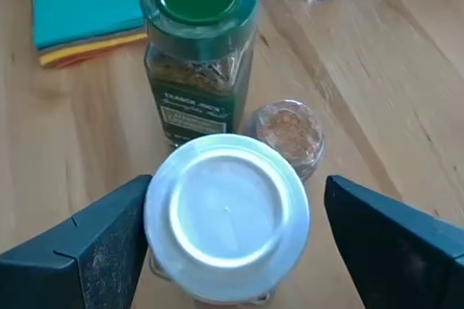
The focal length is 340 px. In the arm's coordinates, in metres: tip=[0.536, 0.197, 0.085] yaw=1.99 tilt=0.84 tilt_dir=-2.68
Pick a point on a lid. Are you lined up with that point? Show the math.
Lid: at (227, 212)
Where the gripper would land if it went straight down: (242, 188)
Gap right in the picture ≈ -0.005 m
Gap up in the picture ≈ -0.012 m
Picture right, in the arm's axes = (cos(yaw), sin(yaw)) = (cos(1.99), sin(1.99)) = (-0.407, 0.913)
Picture up, in the arm's axes = (-sin(yaw), cos(yaw)) = (-0.913, -0.407)
Move = gap right · picture right + gap up · picture up = -0.005 · (-0.407, 0.913) + (-0.012) · (-0.913, -0.407) = (0.013, 0.000) m
Target = tip + move = (0.536, 0.197) + (0.013, 0.000) = (0.549, 0.197) m
Distance to move = √(0.013² + 0.000²) = 0.013 m
Lined up (within 0.02 m)? 0.013 < 0.02, so yes
